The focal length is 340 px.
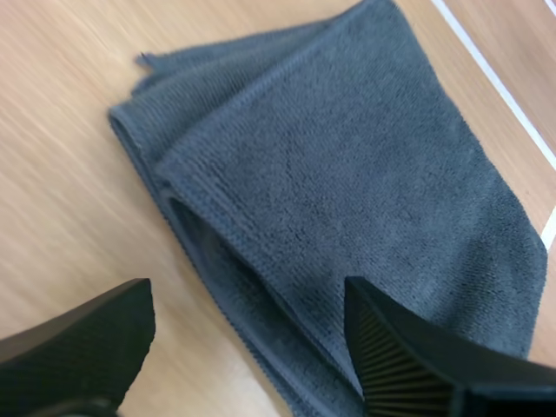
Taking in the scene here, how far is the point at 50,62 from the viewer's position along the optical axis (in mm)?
136

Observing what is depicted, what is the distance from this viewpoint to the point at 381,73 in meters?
0.17

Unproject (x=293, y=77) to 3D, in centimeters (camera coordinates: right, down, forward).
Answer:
(0.4, -5.2, 14.0)

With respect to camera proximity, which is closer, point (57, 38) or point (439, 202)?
point (57, 38)

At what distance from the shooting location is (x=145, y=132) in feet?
0.41

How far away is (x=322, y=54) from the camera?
151 mm

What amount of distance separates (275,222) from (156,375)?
74mm

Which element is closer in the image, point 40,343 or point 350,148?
point 40,343

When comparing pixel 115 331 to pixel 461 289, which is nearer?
pixel 115 331

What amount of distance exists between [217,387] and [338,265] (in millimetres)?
70

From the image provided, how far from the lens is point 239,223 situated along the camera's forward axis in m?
0.12

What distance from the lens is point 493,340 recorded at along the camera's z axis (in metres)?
0.16

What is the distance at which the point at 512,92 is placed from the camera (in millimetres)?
277

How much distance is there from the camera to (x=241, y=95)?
12.7 centimetres

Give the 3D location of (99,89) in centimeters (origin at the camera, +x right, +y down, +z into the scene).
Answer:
(-7.7, -4.8, 14.2)

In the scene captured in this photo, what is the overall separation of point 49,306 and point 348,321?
0.10 metres

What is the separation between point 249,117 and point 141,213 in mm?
59

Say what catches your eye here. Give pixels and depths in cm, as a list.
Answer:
- folded grey towel (347,165): 15.0 cm
